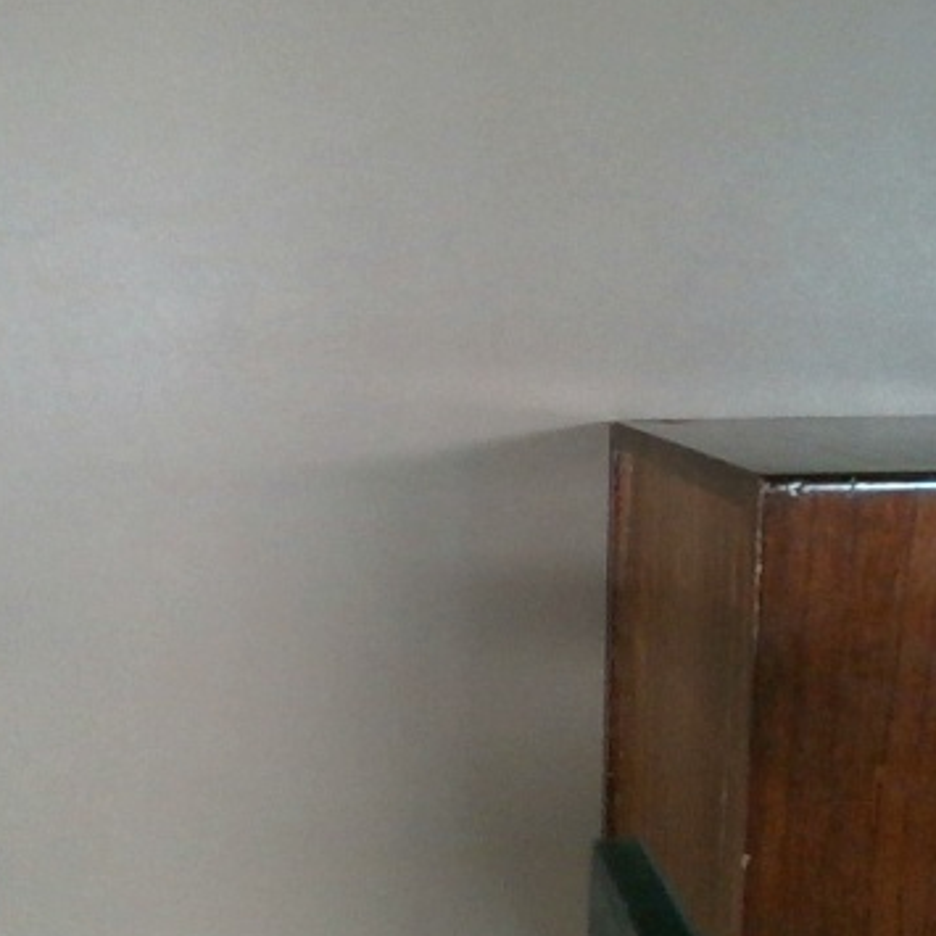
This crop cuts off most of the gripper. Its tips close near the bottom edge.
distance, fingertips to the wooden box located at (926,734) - 21.5 centimeters
